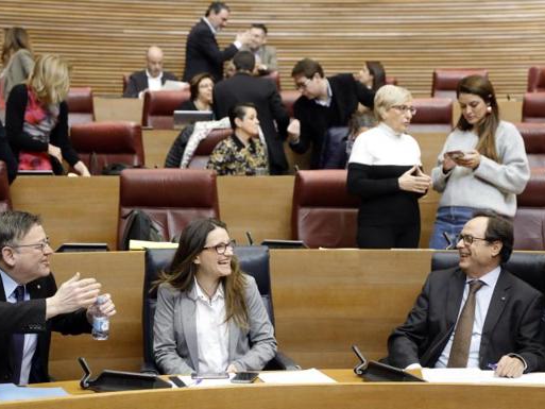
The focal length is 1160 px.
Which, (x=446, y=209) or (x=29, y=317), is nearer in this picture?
(x=29, y=317)

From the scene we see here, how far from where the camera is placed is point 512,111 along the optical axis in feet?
30.0

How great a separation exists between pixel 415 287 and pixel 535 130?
2.85 m

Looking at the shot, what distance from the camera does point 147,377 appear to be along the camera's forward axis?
3.16 m

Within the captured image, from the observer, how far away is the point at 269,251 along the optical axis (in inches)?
173

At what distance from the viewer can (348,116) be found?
6.85 metres

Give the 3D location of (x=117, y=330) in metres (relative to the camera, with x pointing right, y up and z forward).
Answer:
(-0.57, -0.47, 4.31)

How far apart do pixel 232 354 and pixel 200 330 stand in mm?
134

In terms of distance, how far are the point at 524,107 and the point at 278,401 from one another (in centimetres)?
605

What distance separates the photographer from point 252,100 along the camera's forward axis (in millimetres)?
6970

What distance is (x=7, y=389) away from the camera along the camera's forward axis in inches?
123

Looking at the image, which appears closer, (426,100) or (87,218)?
(87,218)

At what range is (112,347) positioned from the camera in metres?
4.31

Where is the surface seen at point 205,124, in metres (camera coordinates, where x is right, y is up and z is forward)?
(-0.38, 0.46, 6.67)

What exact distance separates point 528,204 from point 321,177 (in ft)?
3.24

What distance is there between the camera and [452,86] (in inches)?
416

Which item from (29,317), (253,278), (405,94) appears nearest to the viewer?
(29,317)

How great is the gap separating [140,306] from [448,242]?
4.43 feet

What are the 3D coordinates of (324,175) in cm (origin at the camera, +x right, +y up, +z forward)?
(25, 14, 554)

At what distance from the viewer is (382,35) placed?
1162 cm

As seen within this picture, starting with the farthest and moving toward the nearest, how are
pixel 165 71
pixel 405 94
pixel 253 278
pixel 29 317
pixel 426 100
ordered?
pixel 165 71 > pixel 426 100 > pixel 405 94 > pixel 253 278 > pixel 29 317

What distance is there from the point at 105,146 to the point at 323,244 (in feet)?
6.01

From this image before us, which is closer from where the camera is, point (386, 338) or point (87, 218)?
point (386, 338)
